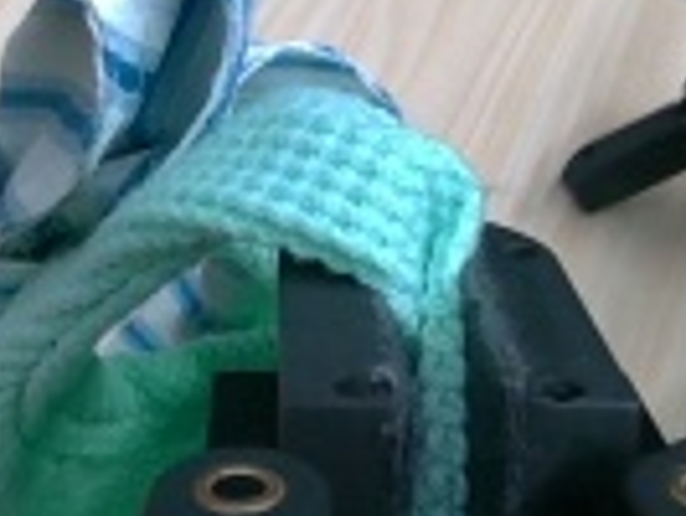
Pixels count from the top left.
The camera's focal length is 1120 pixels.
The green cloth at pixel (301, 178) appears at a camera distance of 10.5 cm.
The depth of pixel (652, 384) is 31.5 cm.
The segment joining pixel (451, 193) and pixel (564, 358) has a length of 2.9 cm.
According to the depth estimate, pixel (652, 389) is 31.4 cm from the camera.
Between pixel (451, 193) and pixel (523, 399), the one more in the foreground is pixel (523, 399).
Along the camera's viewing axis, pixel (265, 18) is 37.1 cm out.
